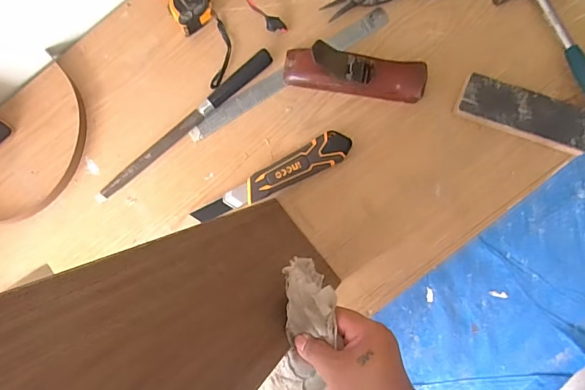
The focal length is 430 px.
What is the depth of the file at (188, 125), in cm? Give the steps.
Endpoints: (100, 195), (269, 53)
Real size ~ 32.9 cm
Size in the image = sqrt((269 - 100)**2 + (195 - 53)**2) = 221 px
Depth = focal length * real size / size in the image = 430 * 32.9 / 221 = 64.0 cm
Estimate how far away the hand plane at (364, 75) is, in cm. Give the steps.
Endpoints: (285, 59), (427, 82)
Real size ~ 20.0 cm
Size in the image = sqrt((427 - 285)**2 + (82 - 59)**2) = 144 px
Depth = focal length * real size / size in the image = 430 * 20.0 / 144 = 59.7 cm
